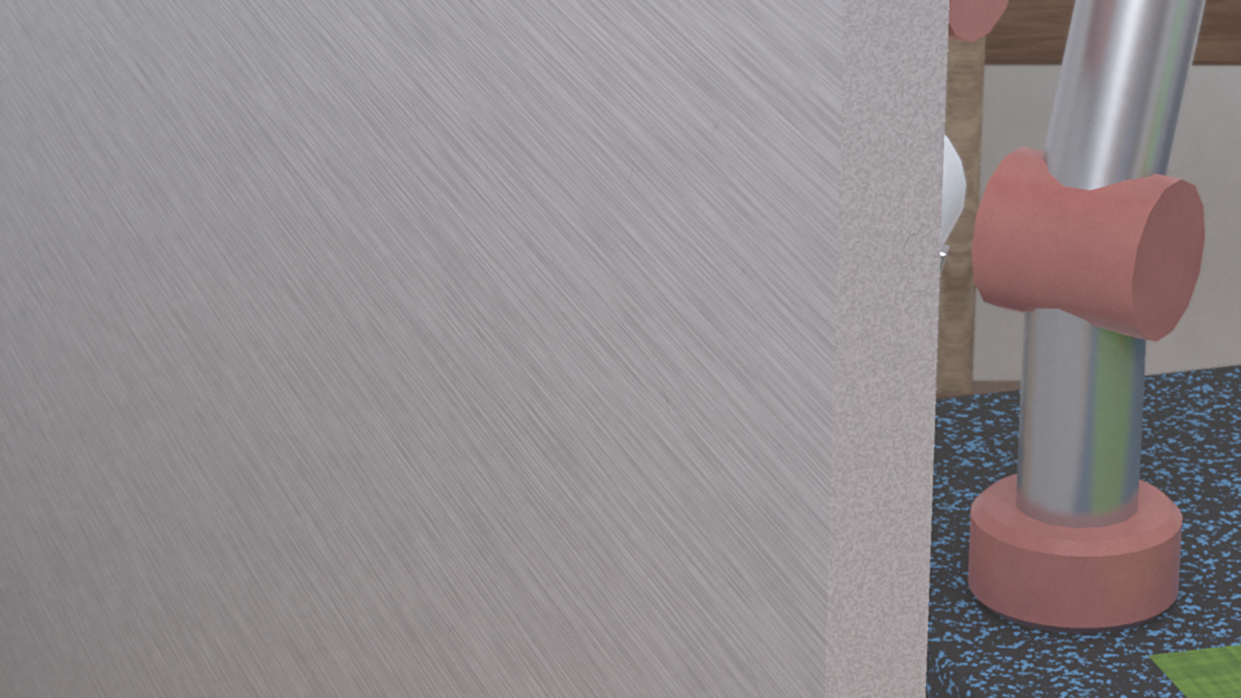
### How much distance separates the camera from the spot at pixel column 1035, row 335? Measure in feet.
5.6

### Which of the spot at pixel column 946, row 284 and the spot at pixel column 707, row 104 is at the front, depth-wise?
spot at pixel column 707, row 104

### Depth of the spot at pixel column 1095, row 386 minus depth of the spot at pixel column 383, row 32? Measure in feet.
1.7

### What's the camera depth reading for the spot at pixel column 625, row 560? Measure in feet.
3.4

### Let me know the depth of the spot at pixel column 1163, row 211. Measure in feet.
5.5

